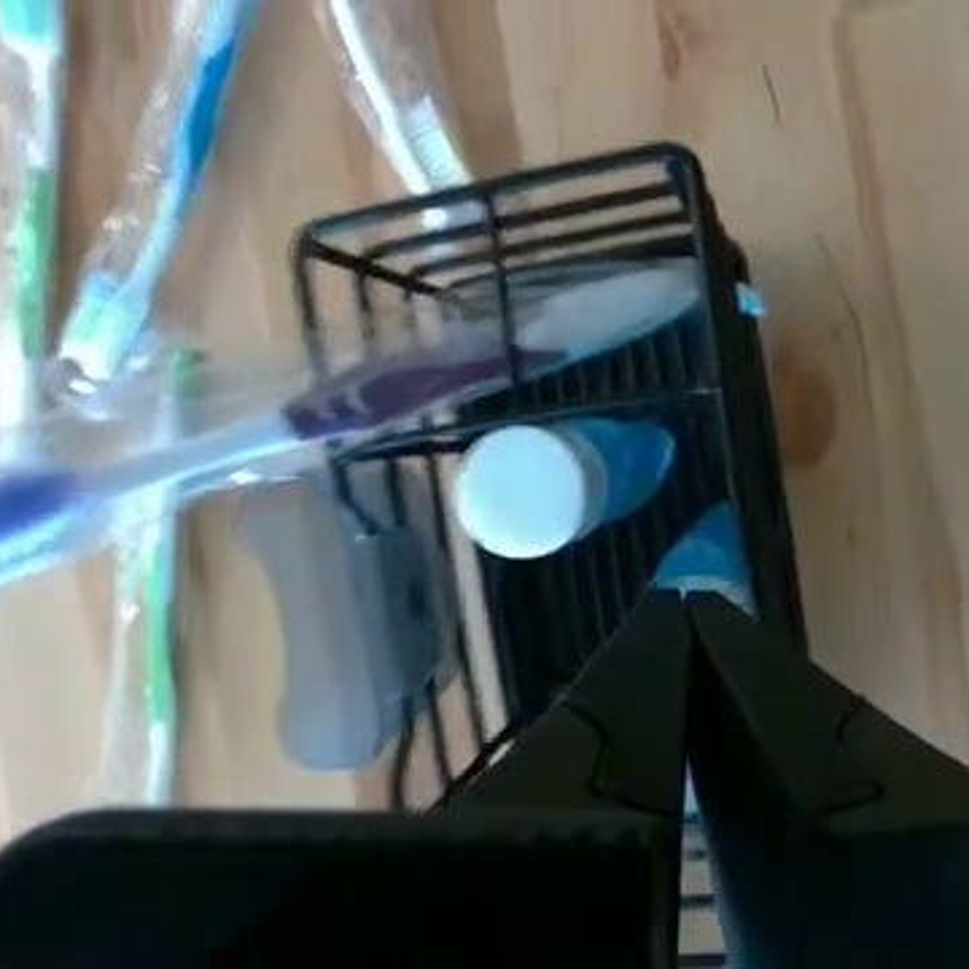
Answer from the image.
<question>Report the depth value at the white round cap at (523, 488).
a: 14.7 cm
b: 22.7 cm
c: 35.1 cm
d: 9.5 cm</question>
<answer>a</answer>
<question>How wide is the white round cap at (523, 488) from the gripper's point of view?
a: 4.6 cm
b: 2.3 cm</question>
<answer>b</answer>
